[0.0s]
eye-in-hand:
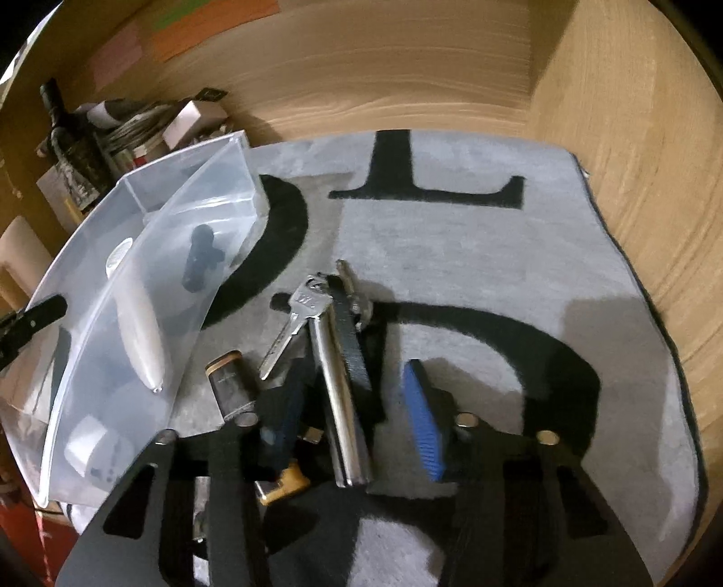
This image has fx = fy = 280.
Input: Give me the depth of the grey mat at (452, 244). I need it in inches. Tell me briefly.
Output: I'd estimate 6.9 in.
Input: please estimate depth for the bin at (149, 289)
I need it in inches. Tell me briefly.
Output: Its depth is about 4.5 in.
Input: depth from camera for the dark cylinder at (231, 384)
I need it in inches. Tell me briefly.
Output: It's roughly 4.8 in from the lens.
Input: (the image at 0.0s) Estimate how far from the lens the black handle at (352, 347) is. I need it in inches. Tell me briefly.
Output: It's about 4.8 in away.
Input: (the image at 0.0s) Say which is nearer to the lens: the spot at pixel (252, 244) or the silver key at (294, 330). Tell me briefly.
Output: The silver key at (294, 330) is nearer.
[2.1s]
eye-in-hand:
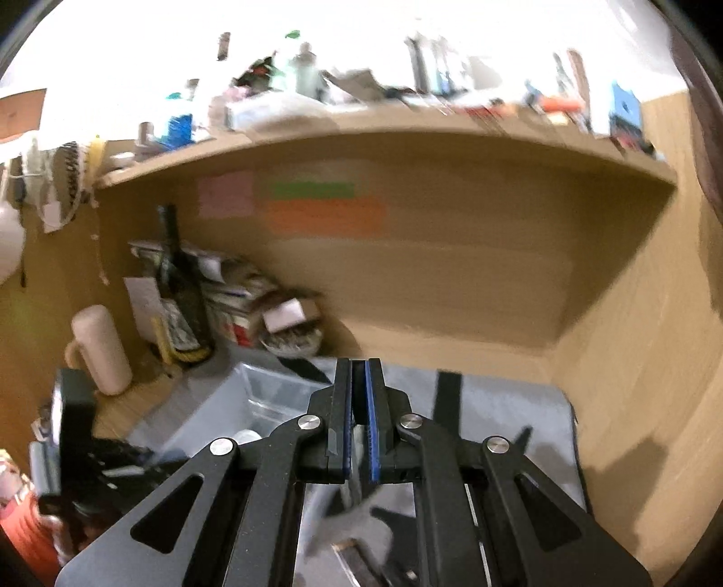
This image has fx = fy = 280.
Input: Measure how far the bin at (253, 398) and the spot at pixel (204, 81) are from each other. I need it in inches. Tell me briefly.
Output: About 20.1 in, straight-line.
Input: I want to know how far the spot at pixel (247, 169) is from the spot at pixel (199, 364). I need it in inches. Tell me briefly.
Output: That's roughly 13.7 in.
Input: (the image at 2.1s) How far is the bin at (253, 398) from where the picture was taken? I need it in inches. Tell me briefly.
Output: 13.8 in from the camera.
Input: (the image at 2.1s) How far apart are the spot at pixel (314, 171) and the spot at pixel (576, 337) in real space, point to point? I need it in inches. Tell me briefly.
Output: Somewhere around 19.2 in.
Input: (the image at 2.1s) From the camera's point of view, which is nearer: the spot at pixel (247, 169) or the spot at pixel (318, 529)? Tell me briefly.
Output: Going with the spot at pixel (318, 529).
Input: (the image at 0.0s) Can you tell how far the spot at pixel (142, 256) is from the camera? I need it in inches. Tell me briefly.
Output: Approximately 4.2 in.
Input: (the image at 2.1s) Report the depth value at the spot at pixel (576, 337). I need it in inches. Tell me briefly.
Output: Somewhere near 12.6 in.
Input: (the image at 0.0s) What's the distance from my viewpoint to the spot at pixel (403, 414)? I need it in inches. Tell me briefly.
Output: Its depth is about 4.5 in.
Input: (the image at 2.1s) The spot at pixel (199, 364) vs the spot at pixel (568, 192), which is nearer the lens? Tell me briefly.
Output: That's the spot at pixel (568, 192).
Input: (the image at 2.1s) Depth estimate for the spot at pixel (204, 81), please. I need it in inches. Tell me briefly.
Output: It's 12.0 in away.
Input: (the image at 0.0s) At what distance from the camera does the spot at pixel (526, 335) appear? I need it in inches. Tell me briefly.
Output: The camera is 5.0 in from the spot at pixel (526, 335).
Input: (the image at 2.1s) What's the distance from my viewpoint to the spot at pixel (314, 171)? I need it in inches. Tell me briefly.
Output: It's 16.3 in away.
